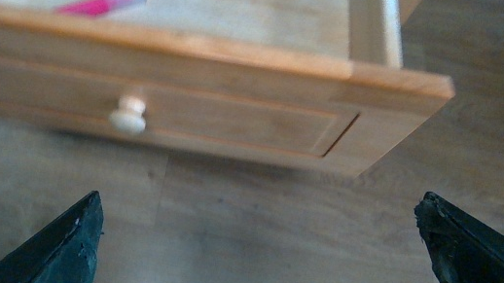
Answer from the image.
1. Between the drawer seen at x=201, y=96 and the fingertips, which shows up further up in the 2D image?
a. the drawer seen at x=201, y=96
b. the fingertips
a
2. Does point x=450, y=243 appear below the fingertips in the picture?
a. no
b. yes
b
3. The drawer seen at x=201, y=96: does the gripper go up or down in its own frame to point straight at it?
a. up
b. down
b
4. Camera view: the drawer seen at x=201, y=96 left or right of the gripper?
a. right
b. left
b
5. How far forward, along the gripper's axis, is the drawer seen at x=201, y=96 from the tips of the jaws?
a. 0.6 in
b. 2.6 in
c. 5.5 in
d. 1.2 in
c
